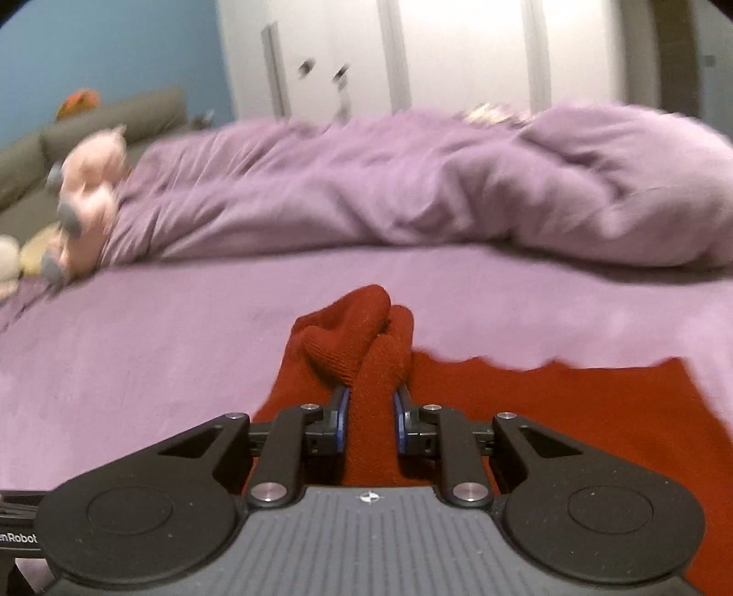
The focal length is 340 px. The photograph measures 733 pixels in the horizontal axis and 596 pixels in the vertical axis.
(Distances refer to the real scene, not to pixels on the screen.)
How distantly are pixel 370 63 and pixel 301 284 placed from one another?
5.874ft

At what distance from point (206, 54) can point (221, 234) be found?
2.109m

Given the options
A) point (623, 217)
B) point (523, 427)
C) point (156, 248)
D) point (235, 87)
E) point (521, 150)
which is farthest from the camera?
point (235, 87)

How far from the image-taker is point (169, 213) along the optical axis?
56.5cm

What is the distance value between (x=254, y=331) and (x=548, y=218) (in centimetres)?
37.1

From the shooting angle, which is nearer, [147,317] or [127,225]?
[147,317]

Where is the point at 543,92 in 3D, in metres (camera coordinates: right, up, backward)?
(0.921, 1.169, -1.361)

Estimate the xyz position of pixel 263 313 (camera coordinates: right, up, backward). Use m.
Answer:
(-0.129, -0.002, -0.399)

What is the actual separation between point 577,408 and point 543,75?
1888 mm

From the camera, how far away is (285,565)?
39 mm

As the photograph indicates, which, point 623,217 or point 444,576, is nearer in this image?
point 444,576

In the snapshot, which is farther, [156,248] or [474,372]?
[156,248]

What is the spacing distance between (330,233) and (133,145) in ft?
4.713

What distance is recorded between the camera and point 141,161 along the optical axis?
2.801 ft

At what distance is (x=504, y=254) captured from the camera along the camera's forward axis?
42.0 centimetres

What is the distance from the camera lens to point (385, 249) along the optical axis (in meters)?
0.482

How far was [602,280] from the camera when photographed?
0.336 m

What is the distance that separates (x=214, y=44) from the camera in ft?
5.301

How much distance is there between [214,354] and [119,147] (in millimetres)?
801

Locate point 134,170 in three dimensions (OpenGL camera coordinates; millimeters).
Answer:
(-742, 446, -815)

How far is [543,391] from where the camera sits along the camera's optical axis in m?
0.203

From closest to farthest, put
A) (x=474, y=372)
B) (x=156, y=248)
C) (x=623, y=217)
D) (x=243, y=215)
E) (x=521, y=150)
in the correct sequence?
(x=474, y=372) → (x=623, y=217) → (x=521, y=150) → (x=243, y=215) → (x=156, y=248)

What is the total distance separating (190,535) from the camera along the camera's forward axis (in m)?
0.040
